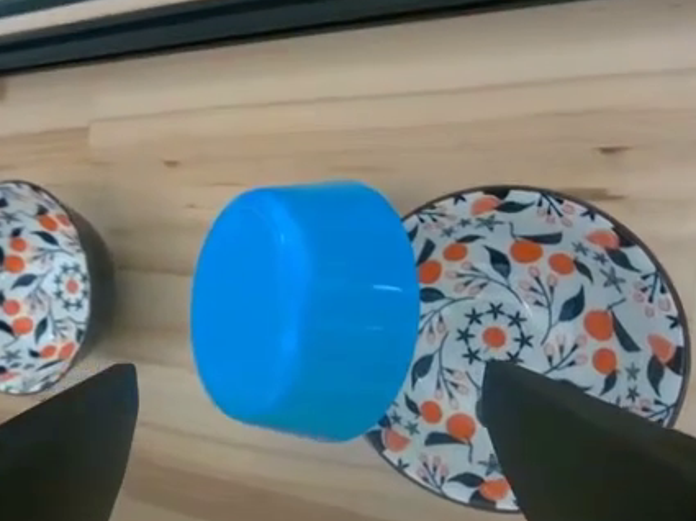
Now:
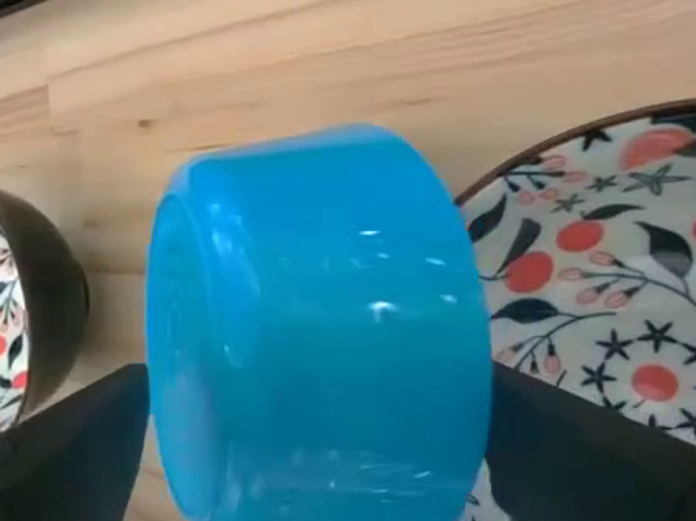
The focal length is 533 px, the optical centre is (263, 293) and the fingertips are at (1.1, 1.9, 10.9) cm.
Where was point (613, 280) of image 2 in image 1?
[472, 279]
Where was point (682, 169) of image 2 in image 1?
[499, 217]
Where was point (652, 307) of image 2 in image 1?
[492, 294]
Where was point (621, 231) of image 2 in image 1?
[475, 250]
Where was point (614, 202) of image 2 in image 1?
[471, 233]
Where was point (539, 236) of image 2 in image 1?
[434, 250]
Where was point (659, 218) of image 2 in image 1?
[493, 244]
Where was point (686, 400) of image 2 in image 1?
[509, 346]
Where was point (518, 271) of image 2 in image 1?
[423, 270]
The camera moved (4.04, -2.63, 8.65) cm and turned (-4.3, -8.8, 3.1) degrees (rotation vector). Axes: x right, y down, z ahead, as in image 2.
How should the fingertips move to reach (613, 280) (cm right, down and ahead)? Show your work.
Same point in image 1: (472, 279)
Lens distortion: small
Without the rotation = (472, 279) rotated by (4.3, 8.8, -3.1) degrees = (573, 222)
Parallax in y = 222 - 280 = -58 px
Pixels from centre = 222 - 293 = -71 px
Depth = (focal length * move down - pixels from centre * move ahead) / parallax = (533 * (-2.63) - (-71) * 8.65) / (-58) = (-1401.79 - (-614.15)) / (-58) = -787.64 / (-58) = 13.6 cm
Right of the camera = (x - centre x) * depth / focal length = (613 - 263) * 13.6 / 533 = 8.9 cm
Down from the camera = (y - centre y) * depth / focal length = (280 - 293) * 13.6 / 533 = -0.3 cm
From the fingertips = (right, down, depth) - fingertips = (8.9, -0.3, 13.6) - (1.1, 1.9, 10.9) = (7.8, -2.2, 2.7) cm
Between the fingers? no
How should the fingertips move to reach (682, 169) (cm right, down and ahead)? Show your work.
Same point in image 1: (499, 217)
Lens distortion: small
Without the rotation = (499, 217) rotated by (4.3, 8.8, -3.1) degrees = (603, 151)
Parallax in x = 603 - 682 = -79 px
Pixels from centre = 603 - 263 = 340 px
Depth = (focal length * move right - pixels from centre * move ahead) / parallax = (533 * 4.04 - 340 * 8.65) / (-79) = (2153.32 - 2941) / (-79) = -787.68 / (-79) = 10.0 cm
Right of the camera: about 8.0 cm
Down from the camera: about -2.4 cm
From the fingertips = (right, down, depth) - fingertips = (8.0, -2.4, 10.0) - (1.1, 1.9, 10.9) = (6.9, -4.3, -0.9) cm
Between the fingers? no
